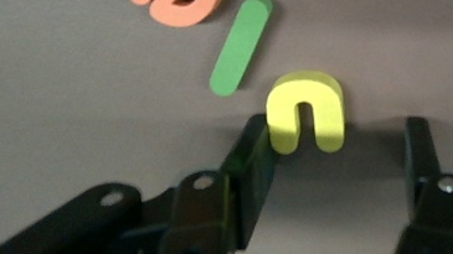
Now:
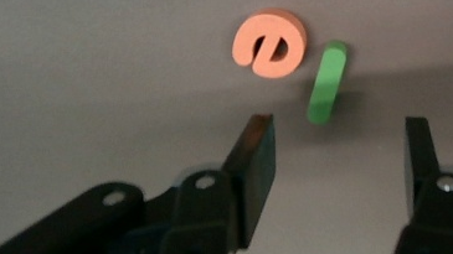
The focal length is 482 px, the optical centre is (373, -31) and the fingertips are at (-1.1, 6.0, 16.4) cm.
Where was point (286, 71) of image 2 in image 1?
[191, 20]
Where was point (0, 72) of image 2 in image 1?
out of view
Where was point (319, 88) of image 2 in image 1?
[230, 49]
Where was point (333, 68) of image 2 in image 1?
[250, 26]
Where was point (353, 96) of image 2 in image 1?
[270, 68]
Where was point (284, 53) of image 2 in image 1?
out of view
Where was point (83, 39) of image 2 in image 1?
out of view
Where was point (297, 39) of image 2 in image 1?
out of view
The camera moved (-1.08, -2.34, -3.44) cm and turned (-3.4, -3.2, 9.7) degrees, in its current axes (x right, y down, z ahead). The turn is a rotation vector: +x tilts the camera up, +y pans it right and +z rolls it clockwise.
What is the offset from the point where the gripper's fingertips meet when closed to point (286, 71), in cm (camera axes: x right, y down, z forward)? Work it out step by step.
Same point in image 1: (191, 20)
Lens distortion: small
Corrected for the turn = (191, 20) rotated by (3.4, 3.2, -9.7) degrees = (231, 18)
Disparity in x = 231 - 286 = -55 px
Pixels from centre = 231 - 373 = -142 px
Depth = (focal length · move right - pixels from centre · move ahead) / disparity = (482 · (-1.08) - (-142) · (-3.44)) / (-55) = (-520.56 - 488.48) / (-55) = -1009.04 / (-55) = 18.3 cm
Right of the camera = (x - centre x) · depth / focal length = (286 - 373) · 18.3 / 482 = -3.3 cm
Down from the camera = (y - centre y) · depth / focal length = (71 - (-31)) · 18.3 / 482 = 3.9 cm
Offset = (right, down, depth) - fingertips = (-3.3, 3.9, 18.3) - (-1.1, 6.0, 16.4) = (-2.2, -2.1, 1.9) cm
Would the fingertips close on that exact spot? no
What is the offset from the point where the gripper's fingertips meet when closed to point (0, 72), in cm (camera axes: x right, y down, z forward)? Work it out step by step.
Same point in image 1: out of view, so can't triangulate
Depth by eye ≈ 19.0 cm
Right of the camera ≈ -14.9 cm
Down from the camera ≈ 4.1 cm
Offset = (right, down, depth) - fingertips = (-14.9, 4.1, 19.0) - (-1.1, 6.0, 16.4) = (-13.8, -1.9, 2.6) cm
Would the fingertips close on that exact spot? no
